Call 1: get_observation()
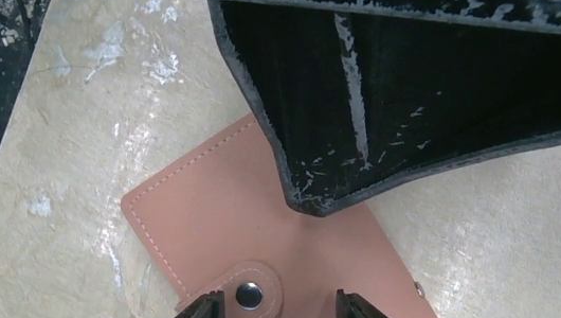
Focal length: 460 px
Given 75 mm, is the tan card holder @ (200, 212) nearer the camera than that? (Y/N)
N
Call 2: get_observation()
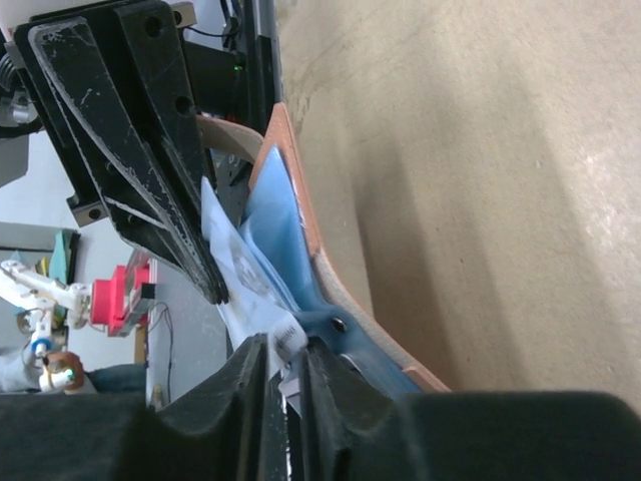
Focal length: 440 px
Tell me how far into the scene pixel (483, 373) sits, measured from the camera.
~171 mm
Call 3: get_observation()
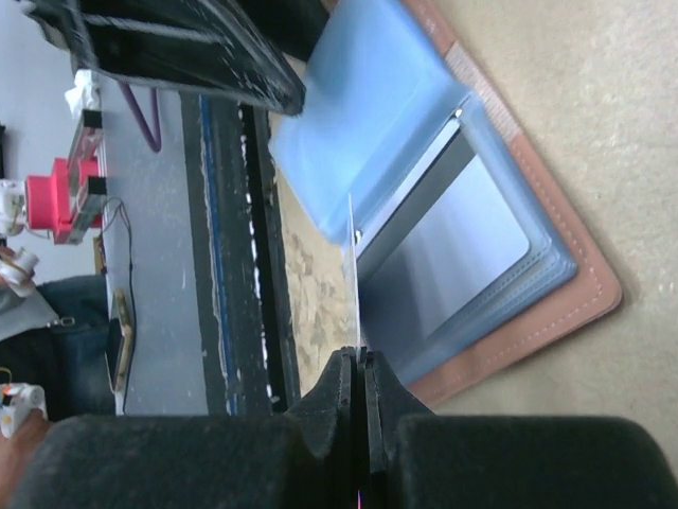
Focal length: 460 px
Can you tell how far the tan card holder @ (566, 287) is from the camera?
~129 mm
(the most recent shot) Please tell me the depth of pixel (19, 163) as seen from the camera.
~2364 mm
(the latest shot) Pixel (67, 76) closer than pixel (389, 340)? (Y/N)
N
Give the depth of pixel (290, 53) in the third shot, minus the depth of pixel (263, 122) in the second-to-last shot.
-186 mm
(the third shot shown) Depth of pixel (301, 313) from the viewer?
~265 mm
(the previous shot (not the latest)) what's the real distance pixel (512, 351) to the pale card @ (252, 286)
~97 mm
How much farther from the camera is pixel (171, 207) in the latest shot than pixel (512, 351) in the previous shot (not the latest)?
283 mm
